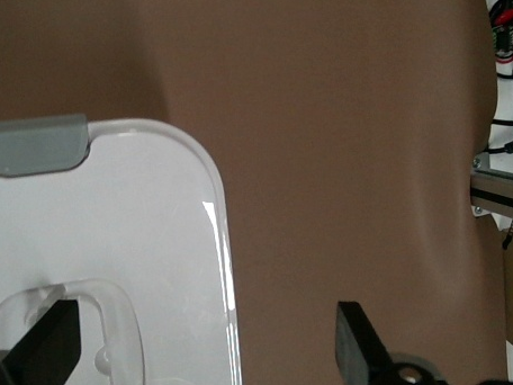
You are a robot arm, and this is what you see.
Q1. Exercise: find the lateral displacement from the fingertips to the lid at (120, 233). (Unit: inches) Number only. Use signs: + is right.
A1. -2.6

